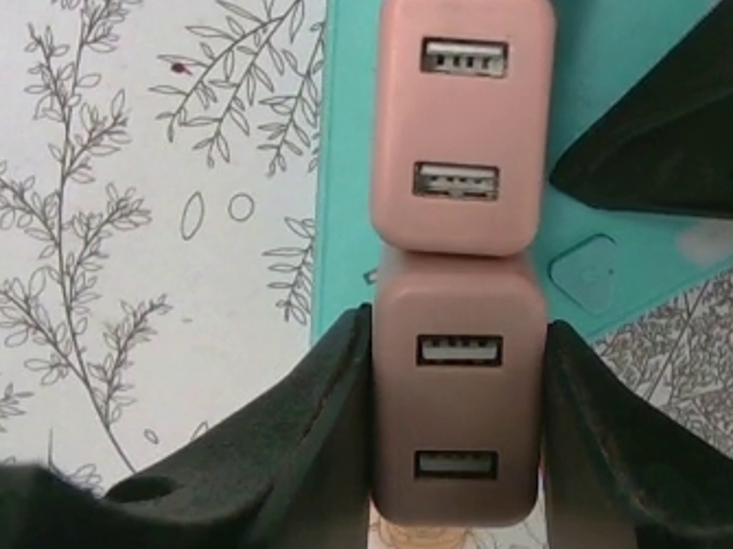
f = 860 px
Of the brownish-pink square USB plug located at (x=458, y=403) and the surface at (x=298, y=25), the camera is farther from the surface at (x=298, y=25).
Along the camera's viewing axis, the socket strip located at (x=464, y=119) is five inches out.
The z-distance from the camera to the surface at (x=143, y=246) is eight inches.
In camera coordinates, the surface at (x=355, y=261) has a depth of seven inches.
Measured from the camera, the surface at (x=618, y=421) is four inches away.
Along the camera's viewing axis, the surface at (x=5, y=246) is eight inches out.
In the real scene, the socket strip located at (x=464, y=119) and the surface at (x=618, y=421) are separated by two inches, point to point.
